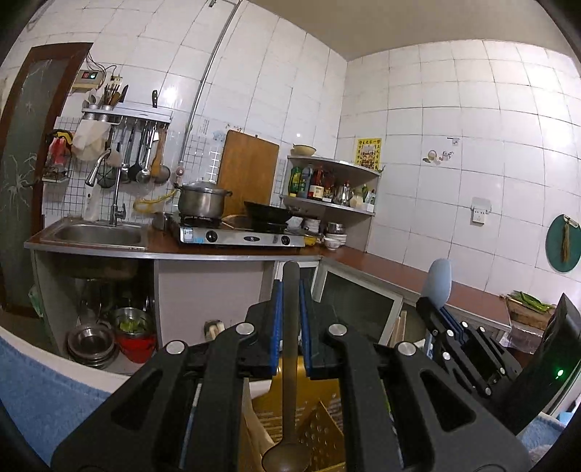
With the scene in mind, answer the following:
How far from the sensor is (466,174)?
1112 mm

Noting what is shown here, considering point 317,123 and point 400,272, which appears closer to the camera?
point 400,272

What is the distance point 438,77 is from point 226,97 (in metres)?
1.670

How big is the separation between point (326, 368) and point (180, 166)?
138.9cm

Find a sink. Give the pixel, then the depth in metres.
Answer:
[98, 234], 0.738 metres

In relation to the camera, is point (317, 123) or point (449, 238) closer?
point (449, 238)

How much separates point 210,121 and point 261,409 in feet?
5.003

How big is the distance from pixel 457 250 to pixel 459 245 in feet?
0.106

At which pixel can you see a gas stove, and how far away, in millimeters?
(240, 236), 1043 millimeters

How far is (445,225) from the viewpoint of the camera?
1.235m

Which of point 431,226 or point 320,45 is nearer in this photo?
point 431,226

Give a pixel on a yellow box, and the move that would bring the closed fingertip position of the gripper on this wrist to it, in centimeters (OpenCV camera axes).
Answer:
(324, 393), offset (3.0, 10.6, 2.5)

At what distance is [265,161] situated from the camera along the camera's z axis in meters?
1.586

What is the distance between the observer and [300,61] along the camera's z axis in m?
1.578

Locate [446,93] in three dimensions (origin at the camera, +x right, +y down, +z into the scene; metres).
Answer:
(1.200, -1.053, 1.154)

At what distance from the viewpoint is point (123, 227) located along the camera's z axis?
0.940 m

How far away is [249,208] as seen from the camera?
50.83 inches

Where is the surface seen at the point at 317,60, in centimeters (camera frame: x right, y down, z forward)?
(26.4, -163.8, 168.1)

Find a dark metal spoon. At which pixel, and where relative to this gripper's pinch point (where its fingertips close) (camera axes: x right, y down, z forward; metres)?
(289, 363), offset (0.000, 0.031, -0.032)

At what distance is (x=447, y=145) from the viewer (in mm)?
1208

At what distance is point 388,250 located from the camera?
5.116ft
